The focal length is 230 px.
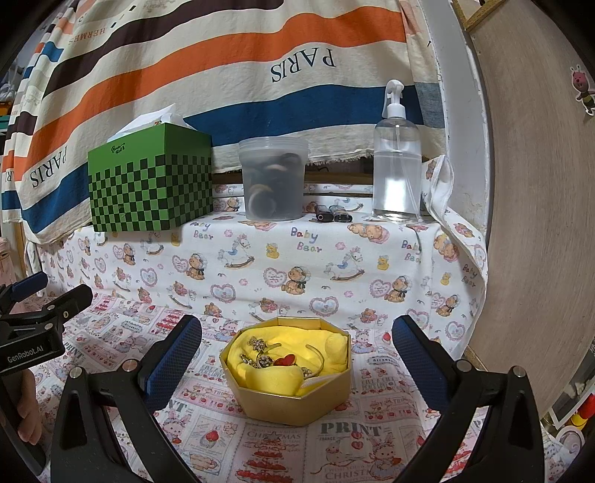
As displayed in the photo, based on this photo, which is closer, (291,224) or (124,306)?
(291,224)

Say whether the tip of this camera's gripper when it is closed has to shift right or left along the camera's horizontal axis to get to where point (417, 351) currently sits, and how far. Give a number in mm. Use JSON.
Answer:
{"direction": "right", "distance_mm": 48}

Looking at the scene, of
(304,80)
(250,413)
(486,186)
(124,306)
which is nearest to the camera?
(250,413)

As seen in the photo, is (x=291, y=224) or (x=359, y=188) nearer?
(x=291, y=224)

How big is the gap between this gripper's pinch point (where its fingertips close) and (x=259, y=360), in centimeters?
11.9

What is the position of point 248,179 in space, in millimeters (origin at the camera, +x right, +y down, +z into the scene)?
(-63, -90, 275)

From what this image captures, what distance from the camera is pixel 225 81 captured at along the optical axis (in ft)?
0.921

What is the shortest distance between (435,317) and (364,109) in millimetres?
331

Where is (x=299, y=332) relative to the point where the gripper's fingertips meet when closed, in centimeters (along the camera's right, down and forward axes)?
(0.1, 5.8, 12.0)

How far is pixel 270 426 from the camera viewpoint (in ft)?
0.495

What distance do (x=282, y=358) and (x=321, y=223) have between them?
157mm

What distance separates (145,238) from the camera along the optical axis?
0.278m

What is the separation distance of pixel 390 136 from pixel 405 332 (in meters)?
0.272

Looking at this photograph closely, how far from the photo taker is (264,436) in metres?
0.140

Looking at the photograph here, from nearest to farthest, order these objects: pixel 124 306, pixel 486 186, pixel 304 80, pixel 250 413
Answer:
pixel 250 413
pixel 486 186
pixel 304 80
pixel 124 306

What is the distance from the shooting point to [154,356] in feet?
0.218

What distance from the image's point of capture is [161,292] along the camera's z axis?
0.306 meters

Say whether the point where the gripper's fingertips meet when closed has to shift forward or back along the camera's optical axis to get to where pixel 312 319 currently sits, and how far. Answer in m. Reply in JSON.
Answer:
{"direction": "forward", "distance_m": 0.123}

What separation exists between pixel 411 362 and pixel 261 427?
147 millimetres

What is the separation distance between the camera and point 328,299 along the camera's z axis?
282mm

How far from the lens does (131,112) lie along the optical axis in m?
0.289

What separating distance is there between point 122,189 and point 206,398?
0.904ft

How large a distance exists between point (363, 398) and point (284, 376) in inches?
3.70

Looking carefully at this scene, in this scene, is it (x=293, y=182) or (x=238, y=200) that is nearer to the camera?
(x=293, y=182)

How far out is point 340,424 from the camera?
14.4 cm

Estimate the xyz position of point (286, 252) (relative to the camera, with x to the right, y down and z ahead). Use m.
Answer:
(-0.014, 0.003, 0.268)

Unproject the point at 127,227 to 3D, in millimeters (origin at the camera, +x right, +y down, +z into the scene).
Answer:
(-237, -32, 252)
